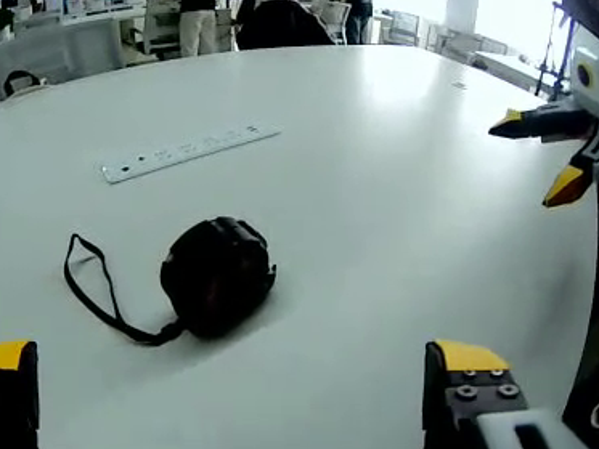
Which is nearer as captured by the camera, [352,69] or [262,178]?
[262,178]

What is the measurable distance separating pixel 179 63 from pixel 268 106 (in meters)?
0.46

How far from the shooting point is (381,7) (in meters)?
5.17

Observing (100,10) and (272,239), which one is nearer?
(272,239)

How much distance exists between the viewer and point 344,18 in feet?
11.71

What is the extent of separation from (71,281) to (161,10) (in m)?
3.11

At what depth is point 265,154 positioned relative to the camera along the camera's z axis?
50.8 cm

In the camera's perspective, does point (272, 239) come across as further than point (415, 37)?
No

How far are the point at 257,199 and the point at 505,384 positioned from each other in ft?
1.21

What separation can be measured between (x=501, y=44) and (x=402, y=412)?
5735mm

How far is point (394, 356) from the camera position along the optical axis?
0.27 metres

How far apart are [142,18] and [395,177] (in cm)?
346.6

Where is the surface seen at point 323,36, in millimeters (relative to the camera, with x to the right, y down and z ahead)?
(149, -940, 1520)

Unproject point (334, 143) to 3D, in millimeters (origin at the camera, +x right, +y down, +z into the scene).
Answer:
(62, -137, 569)

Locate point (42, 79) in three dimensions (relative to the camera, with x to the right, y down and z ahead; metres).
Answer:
(-0.740, -0.415, 0.710)

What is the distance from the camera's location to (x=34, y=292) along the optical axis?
0.25 m

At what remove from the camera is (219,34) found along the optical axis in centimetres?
286.3

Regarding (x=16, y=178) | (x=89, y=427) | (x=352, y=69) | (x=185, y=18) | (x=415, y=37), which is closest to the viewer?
(x=89, y=427)

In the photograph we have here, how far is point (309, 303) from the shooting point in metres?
0.31

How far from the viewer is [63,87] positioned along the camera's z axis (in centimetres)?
69.9

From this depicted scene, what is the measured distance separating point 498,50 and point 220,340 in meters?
5.75

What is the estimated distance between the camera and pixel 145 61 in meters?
2.54

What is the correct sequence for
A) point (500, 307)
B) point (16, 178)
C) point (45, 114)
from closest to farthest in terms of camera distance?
point (500, 307)
point (16, 178)
point (45, 114)
